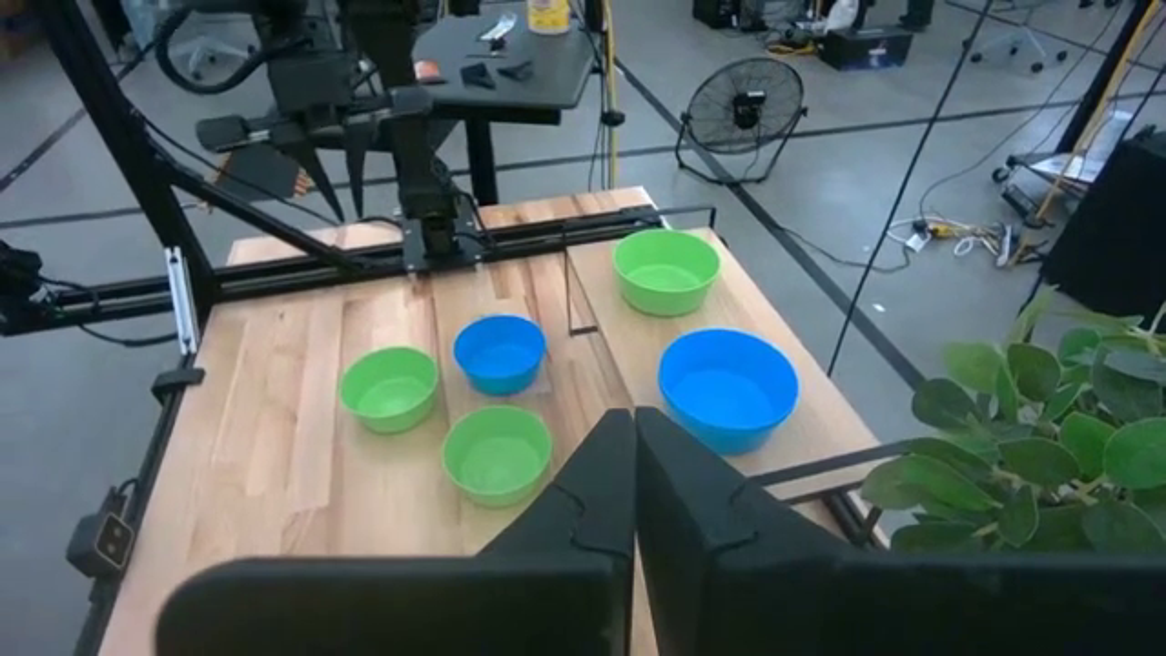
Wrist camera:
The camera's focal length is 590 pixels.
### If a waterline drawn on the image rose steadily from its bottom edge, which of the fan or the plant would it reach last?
the fan

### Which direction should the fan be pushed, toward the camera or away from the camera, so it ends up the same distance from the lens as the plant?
toward the camera

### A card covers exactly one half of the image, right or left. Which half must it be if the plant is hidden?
right

